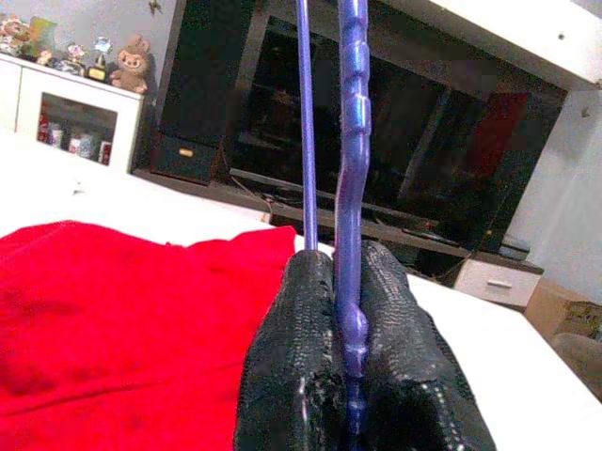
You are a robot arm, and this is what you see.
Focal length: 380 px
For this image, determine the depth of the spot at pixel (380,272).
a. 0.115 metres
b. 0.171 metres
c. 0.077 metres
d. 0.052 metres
c. 0.077 metres
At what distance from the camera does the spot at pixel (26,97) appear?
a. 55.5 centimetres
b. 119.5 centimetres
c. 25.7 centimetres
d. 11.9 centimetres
b. 119.5 centimetres
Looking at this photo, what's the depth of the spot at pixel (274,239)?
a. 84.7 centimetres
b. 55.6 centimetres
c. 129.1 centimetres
b. 55.6 centimetres
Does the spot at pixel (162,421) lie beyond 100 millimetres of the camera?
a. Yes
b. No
a. Yes
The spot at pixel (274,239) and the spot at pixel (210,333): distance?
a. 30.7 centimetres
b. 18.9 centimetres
a. 30.7 centimetres
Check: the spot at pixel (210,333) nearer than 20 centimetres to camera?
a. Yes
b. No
b. No
